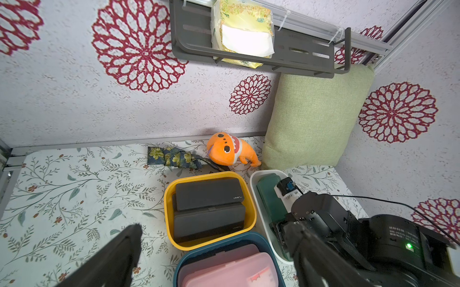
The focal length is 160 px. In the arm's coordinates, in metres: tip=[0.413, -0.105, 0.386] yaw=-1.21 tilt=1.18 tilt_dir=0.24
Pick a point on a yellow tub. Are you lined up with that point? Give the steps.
Yellow tub: at (169, 210)
Where the gripper would land, going straight down: (176, 269)
Offset right in the image ≈ -0.034 m
Offset up in the image ≈ 0.110 m
Image right, in the arm's axes = (cos(yaw), sin(yaw)) = (cos(-1.21), sin(-1.21)) = (0.353, -0.936)
Image up, in the arm's axes = (-sin(yaw), cos(yaw)) = (0.936, 0.353)
Move = offset right × image right + offset up × image up = -0.034 × (0.353, -0.936) + 0.110 × (0.936, 0.353) = (0.091, 0.071) m
Target = tip + move = (0.413, -0.105) + (0.091, 0.071) = (0.504, -0.034) m
Distance to move = √(0.091² + 0.071²) = 0.115 m
Lined up (within 0.02 m)? 0.115 ≥ 0.02, so no
